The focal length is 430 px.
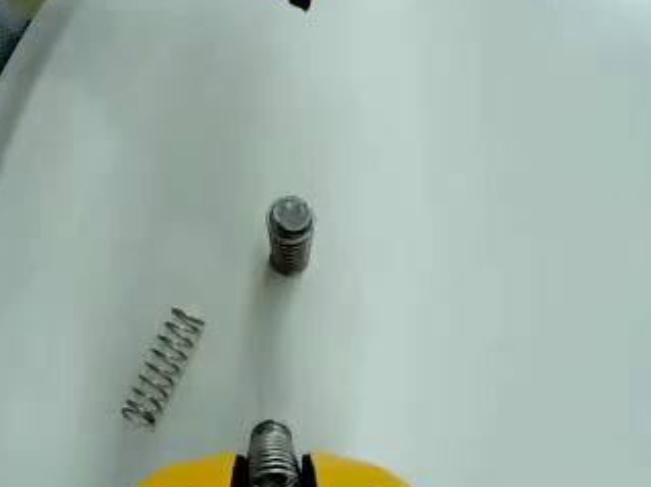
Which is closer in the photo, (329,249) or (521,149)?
(329,249)

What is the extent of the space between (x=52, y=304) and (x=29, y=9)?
5.147 feet

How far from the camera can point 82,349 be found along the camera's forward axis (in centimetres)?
16.7

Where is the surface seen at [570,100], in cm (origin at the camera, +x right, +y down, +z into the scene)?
(16.2, -9.3, 23.8)

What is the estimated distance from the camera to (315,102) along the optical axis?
8.43 inches

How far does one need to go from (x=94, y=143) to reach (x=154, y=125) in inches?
1.31

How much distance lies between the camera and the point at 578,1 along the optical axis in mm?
277

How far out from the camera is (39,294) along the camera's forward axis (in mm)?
171

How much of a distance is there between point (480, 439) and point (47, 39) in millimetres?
337

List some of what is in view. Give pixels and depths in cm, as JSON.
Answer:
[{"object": "spring", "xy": [270, 471], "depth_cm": 10.0}]

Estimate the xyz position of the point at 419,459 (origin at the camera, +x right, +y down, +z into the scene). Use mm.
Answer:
(43, 94, 170)

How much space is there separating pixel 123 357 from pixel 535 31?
0.32 m

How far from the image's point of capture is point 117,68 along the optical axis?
0.21 m

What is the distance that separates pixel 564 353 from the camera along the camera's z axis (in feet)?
0.62

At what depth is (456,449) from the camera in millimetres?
173

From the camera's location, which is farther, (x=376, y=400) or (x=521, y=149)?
(x=521, y=149)

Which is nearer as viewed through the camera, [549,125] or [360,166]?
[360,166]

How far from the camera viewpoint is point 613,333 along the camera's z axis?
197 millimetres
